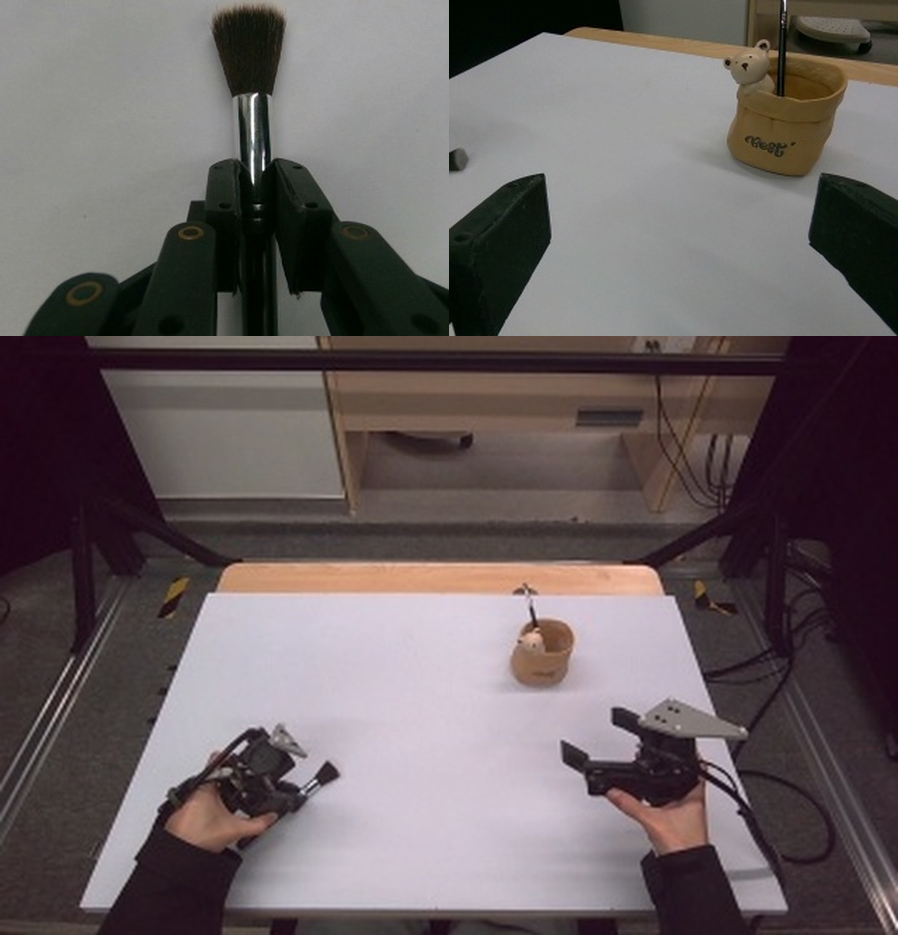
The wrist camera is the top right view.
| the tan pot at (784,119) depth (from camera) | 22.9cm |
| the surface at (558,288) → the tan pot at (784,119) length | 20.3cm |
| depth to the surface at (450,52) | 108.2cm |
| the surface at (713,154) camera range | 29.9cm |
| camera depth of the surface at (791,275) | 20.5cm |
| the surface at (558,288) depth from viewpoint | 21.0cm |
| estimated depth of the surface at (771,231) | 23.0cm |
